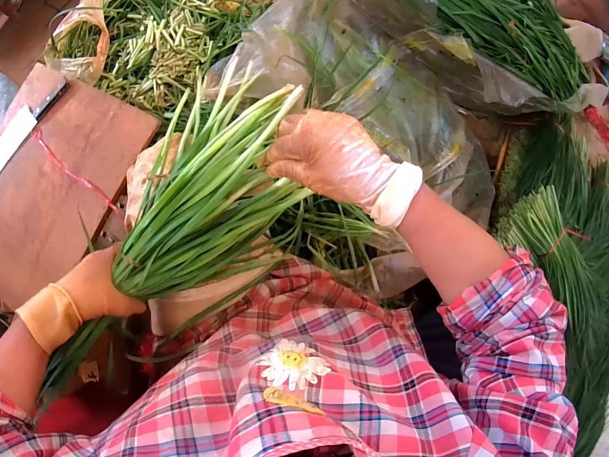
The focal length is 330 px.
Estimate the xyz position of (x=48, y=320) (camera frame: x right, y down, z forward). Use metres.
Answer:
(-0.229, 0.085, 0.221)

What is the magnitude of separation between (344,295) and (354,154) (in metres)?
0.197

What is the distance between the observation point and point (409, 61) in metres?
0.609

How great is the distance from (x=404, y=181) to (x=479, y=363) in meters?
0.161

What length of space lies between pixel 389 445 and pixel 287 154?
24.1cm

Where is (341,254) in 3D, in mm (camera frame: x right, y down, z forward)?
(70, 48, 618)

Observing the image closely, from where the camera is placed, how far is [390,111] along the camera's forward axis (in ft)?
1.983

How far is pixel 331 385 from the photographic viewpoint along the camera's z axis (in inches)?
8.44

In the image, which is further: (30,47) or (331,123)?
(30,47)

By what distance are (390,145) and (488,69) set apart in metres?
0.248

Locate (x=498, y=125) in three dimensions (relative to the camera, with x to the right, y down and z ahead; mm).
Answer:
(599, -302, 822)

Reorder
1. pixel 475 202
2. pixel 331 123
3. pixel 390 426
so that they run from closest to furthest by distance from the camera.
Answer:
pixel 390 426 → pixel 331 123 → pixel 475 202

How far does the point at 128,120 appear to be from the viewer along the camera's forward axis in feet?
1.520

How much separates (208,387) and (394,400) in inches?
5.62

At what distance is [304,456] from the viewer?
0.165m

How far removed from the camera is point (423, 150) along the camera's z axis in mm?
657

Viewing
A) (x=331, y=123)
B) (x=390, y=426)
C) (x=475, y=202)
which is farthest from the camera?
(x=475, y=202)

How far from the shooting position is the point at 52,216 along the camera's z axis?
0.439m

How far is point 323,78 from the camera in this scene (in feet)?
1.876

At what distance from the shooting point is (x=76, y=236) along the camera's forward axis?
1.454 feet

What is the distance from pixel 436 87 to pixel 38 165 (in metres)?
0.831
